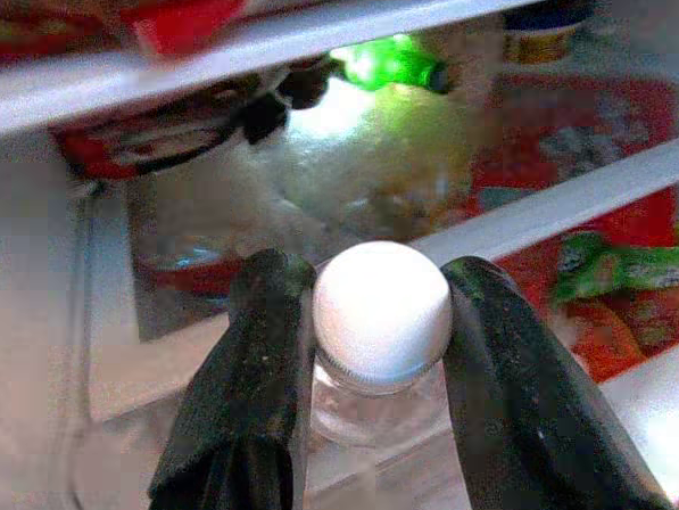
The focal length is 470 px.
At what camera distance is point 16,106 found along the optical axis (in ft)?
0.47

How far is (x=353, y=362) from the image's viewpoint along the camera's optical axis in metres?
0.08

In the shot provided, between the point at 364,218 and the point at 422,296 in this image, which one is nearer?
the point at 422,296

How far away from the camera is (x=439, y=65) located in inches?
17.03

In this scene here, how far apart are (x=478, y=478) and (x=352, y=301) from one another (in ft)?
0.12

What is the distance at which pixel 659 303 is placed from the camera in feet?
1.47

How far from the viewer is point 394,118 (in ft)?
1.56

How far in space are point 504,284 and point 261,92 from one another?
365 millimetres

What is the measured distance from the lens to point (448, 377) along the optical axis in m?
0.09

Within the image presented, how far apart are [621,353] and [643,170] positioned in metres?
0.19

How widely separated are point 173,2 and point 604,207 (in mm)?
313

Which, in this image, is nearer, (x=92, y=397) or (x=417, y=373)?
(x=417, y=373)

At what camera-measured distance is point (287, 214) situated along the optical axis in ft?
1.47

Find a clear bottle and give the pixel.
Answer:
(374, 378)

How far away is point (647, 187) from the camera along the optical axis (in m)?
0.33

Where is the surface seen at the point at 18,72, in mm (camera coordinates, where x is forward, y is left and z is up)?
(143, 101, 58)

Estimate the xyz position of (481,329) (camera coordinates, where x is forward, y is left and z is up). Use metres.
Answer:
(0.072, -0.023, -0.012)

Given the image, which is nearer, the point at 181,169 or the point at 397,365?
the point at 397,365
